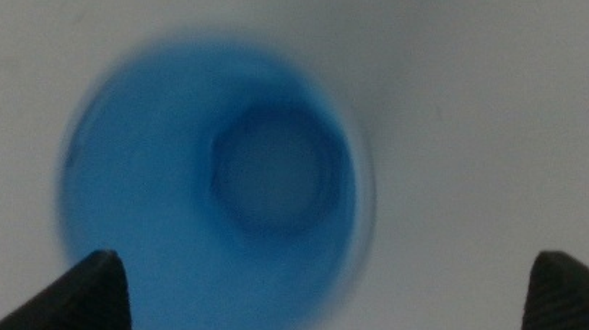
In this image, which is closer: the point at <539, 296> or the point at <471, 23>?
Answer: point at <539, 296>
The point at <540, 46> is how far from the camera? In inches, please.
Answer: 8.0
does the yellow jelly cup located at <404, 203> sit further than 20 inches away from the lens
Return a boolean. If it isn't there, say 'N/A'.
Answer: N/A
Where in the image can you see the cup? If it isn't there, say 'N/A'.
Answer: <220, 216>
